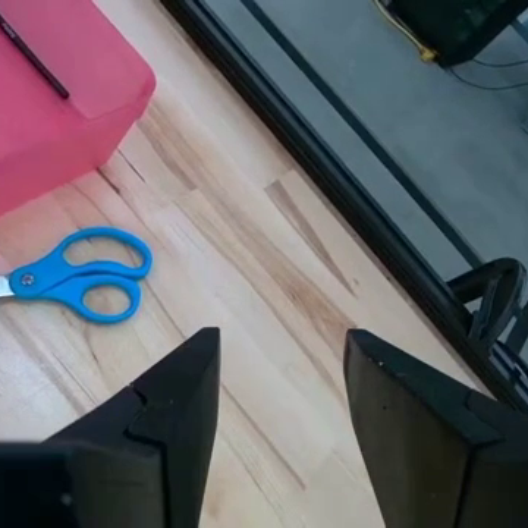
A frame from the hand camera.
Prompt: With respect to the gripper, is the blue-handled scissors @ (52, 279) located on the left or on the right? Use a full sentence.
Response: To line up with the blue-handled scissors @ (52, 279), the gripper must shift left.

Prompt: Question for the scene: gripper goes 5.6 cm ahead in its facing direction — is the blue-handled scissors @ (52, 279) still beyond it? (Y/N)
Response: Y.

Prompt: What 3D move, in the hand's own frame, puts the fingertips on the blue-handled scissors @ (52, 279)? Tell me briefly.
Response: Go 11.1 cm left, 4.0 cm down and 14.0 cm forward.

